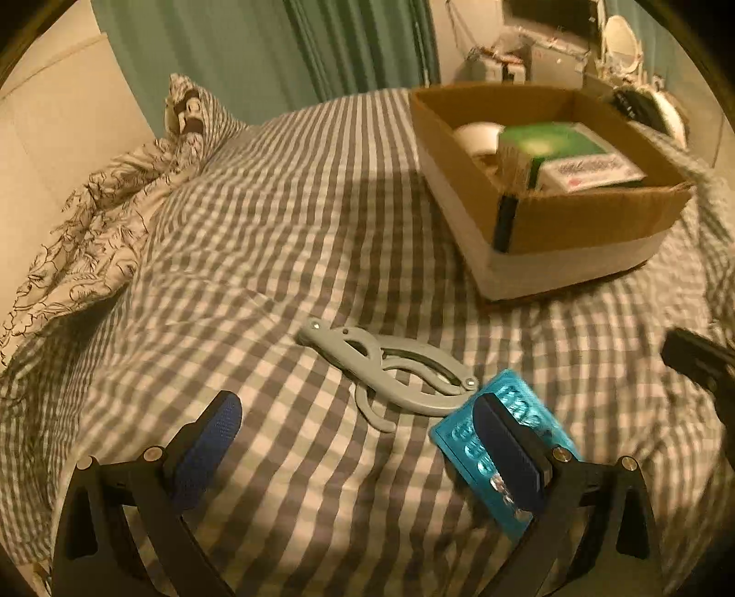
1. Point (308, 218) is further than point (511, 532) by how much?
About 172 mm
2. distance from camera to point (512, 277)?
About 154 mm
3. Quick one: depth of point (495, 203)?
About 116 mm
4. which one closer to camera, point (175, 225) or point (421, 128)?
Point (421, 128)
